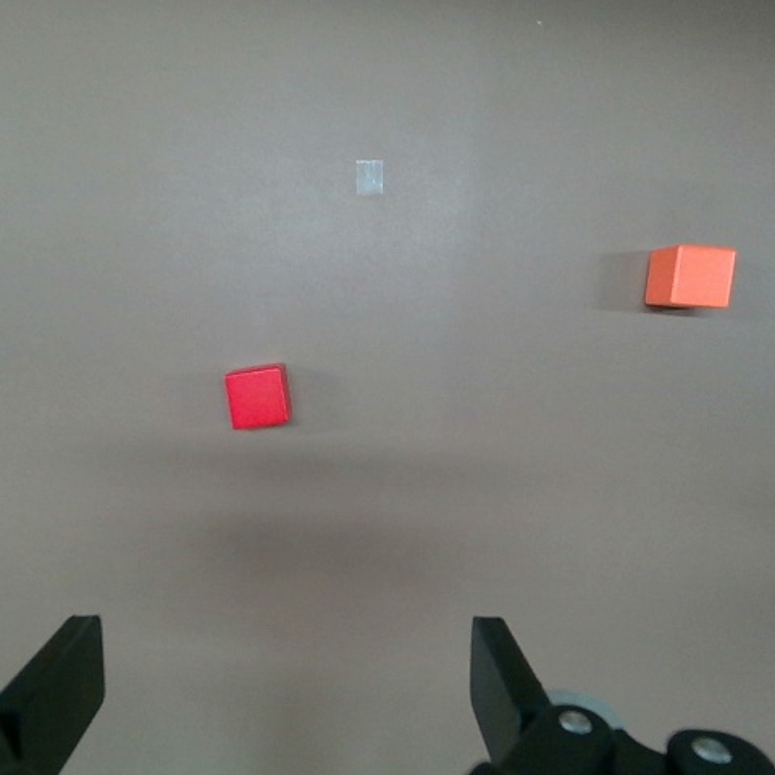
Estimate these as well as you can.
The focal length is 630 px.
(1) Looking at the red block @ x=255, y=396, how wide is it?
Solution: 56 millimetres, roughly.
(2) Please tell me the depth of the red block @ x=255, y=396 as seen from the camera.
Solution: It's 539 millimetres away.
